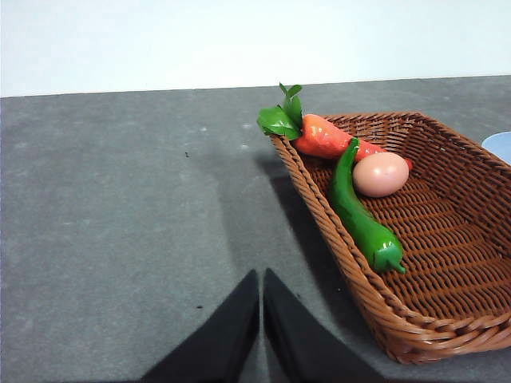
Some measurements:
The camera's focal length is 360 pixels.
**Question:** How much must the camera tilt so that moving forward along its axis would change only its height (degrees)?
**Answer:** Roughly 58°

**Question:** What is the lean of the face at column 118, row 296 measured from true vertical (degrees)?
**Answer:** Roughly 90°

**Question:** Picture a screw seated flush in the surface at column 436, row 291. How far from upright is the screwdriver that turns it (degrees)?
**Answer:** Roughly 0°

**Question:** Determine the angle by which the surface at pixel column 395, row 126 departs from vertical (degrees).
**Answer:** Roughly 15°

